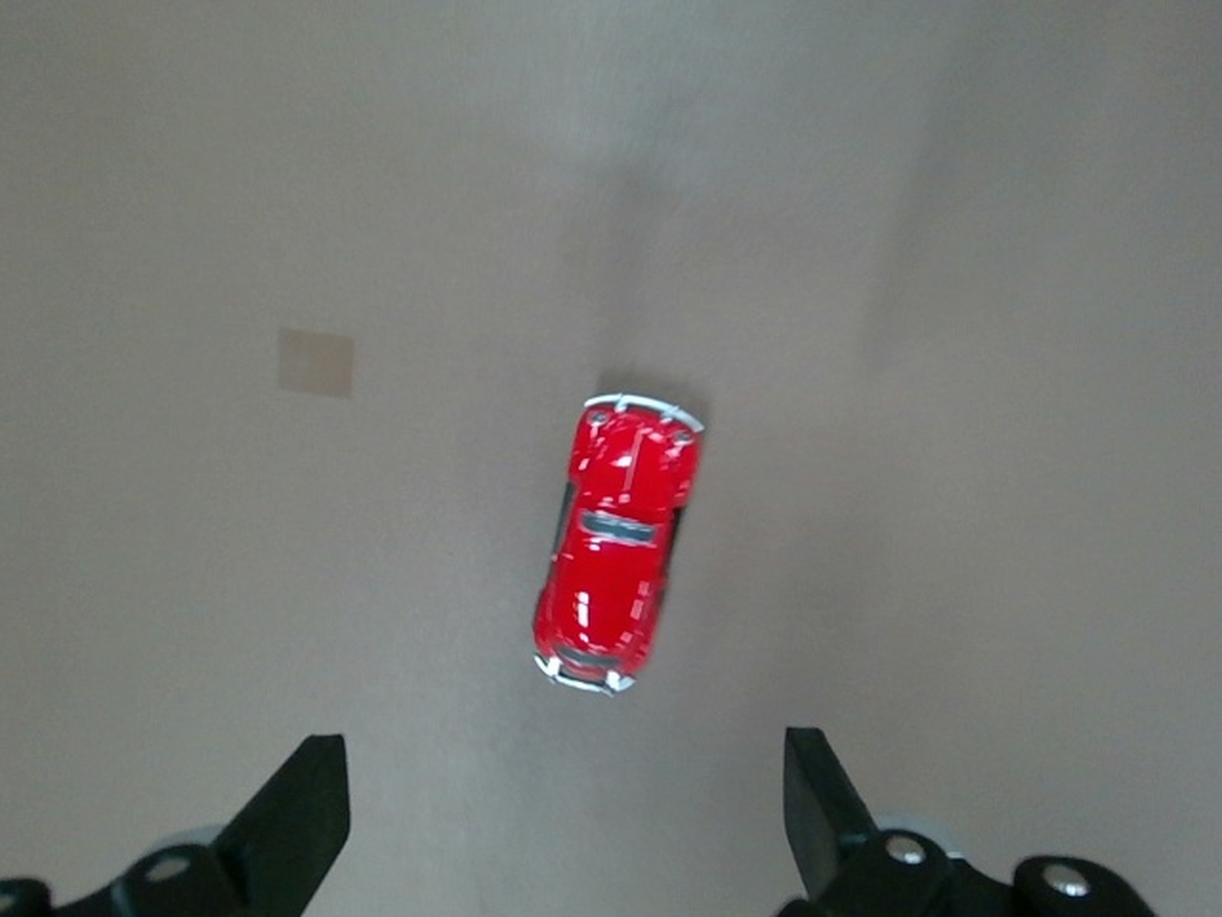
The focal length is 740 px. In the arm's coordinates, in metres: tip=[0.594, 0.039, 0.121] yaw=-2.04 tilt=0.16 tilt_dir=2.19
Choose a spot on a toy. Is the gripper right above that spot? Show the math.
Toy: pixel (615, 545)
Where the gripper would land: (609, 578)
Gap right in the image ≈ 0.002 m
Gap up in the image ≈ 0.011 m
Image right, in the arm's axes = (cos(yaw), sin(yaw)) = (cos(-2.04), sin(-2.04)) = (-0.452, -0.892)
Image up, in the arm's axes = (-sin(yaw), cos(yaw)) = (0.892, -0.452)
Move = gap right * image right + gap up * image up = 0.002 * (-0.452, -0.892) + 0.011 * (0.892, -0.452) = (0.009, -0.007) m
Target = tip + move = (0.594, 0.039) + (0.009, -0.007) = (0.603, 0.032) m
Distance to move = sqrt(0.009^2 + (-0.007)^2) = 0.011 m
Lined up (within 0.02 m)? 0.011 < 0.02, so yes
